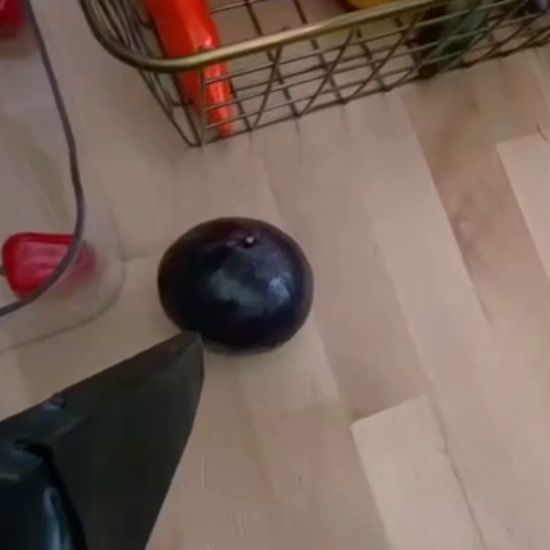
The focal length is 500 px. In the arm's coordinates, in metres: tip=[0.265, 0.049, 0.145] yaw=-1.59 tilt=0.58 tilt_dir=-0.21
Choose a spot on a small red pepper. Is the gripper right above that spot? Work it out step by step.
Small red pepper: pixel (37, 260)
Spot straight below the gripper: (322, 374)
Offset right in the image ≈ -0.129 m
Offset up in the image ≈ 0.047 m
Image right, in the arm's axes = (cos(yaw), sin(yaw)) = (cos(-1.59), sin(-1.59)) = (-0.019, -1.000)
Image up, in the arm's axes = (-sin(yaw), cos(yaw)) = (1.000, -0.019)
Move = offset right * image right + offset up * image up = -0.129 * (-0.019, -1.000) + 0.047 * (1.000, -0.019) = (0.049, 0.128) m
Target = tip + move = (0.265, 0.049) + (0.049, 0.128) = (0.314, 0.177) m
Length of the move = sqrt(0.049^2 + 0.128^2) = 0.137 m
Lined up (within 0.02 m)? 0.137 >= 0.02, so no
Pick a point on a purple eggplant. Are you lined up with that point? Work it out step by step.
Purple eggplant: pixel (236, 286)
Spot straight below the gripper: (322, 374)
Offset right in the image ≈ -0.042 m
Offset up in the image ≈ 0.034 m
Image right, in the arm's axes = (cos(yaw), sin(yaw)) = (cos(-1.59), sin(-1.59)) = (-0.019, -1.000)
Image up, in the arm's axes = (-sin(yaw), cos(yaw)) = (1.000, -0.019)
Move = offset right * image right + offset up * image up = -0.042 * (-0.019, -1.000) + 0.034 * (1.000, -0.019) = (0.035, 0.041) m
Target = tip + move = (0.265, 0.049) + (0.035, 0.041) = (0.300, 0.090) m
Length of the move = sqrt(0.035^2 + 0.041^2) = 0.054 m
Lined up (within 0.02 m)? 0.054 >= 0.02, so no
